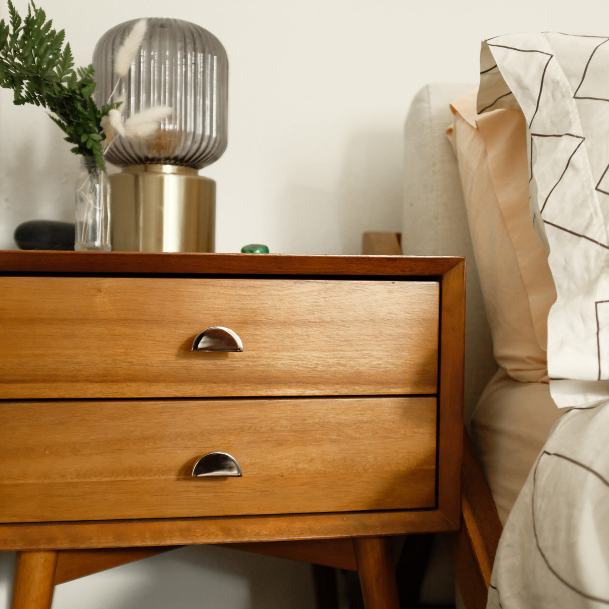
> Camera-to-small black object range? (in metres) A rough figure will do. Reply in plain English.
Along the camera's viewing axis, the small black object is 0.92 m out.
> Assess if the surface at [324, 462] is at a larger distance from the camera than the glass table lamp.
no
> Which is nearer in depth, the gold metal cylinder or the surface at [570, 154]? Reply in plain English.
Looking at the gold metal cylinder and the surface at [570, 154], what sits nearer the lens is the surface at [570, 154].
> Please tell me the depth of the clear glass bottle vase at [92, 208] as seen from the camera. (in metres) A rough figure will do. Reply in plain English.
In camera coordinates, the clear glass bottle vase at [92, 208] has a depth of 0.85 m.
> How far from the camera would you say the peach pillowcase at [505, 234] is? (in metres) A rough figure will do. Reply in plain English.
The estimated depth of the peach pillowcase at [505, 234] from the camera is 0.82 m.
> At what distance from the camera does the surface at [321, 344] appear? (in metres) A rough figure will do. Reply in plain English.
The surface at [321, 344] sits 0.74 m from the camera.
